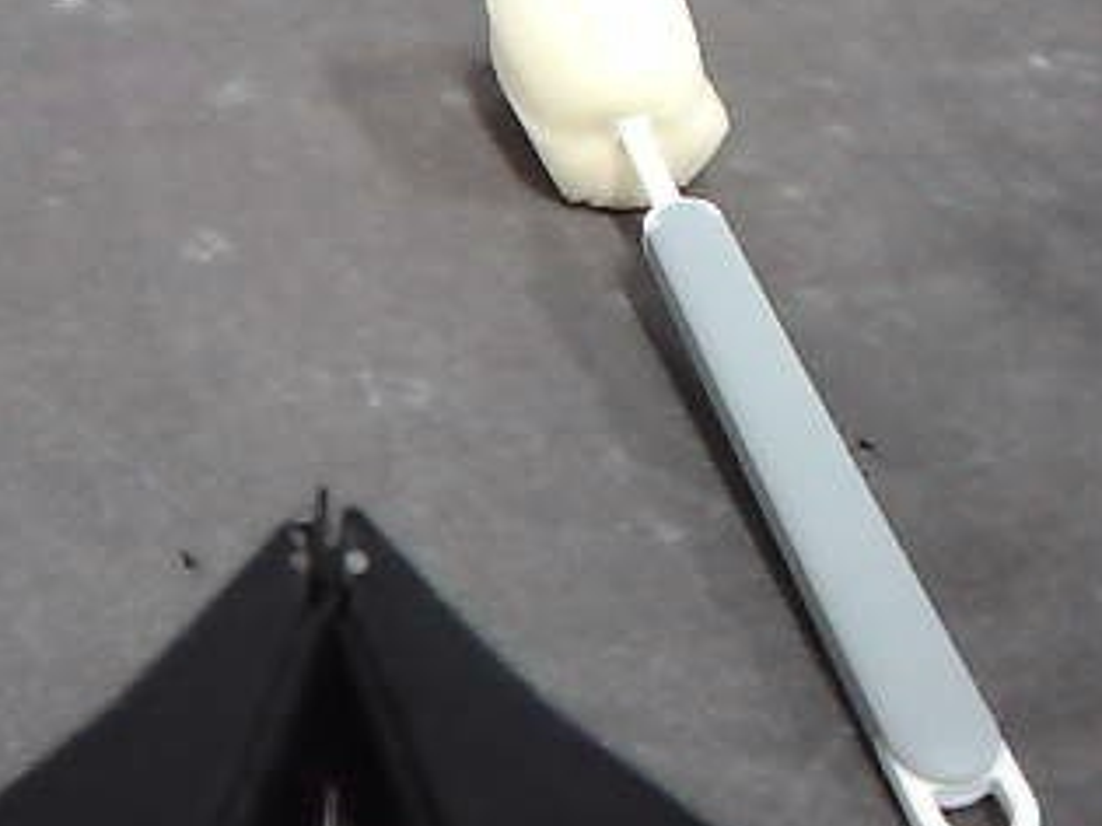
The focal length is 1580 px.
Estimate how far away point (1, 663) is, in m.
0.28
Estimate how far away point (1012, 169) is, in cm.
44.6
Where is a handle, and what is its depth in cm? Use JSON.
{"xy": [942, 754], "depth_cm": 25.6}
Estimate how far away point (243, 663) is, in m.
0.10
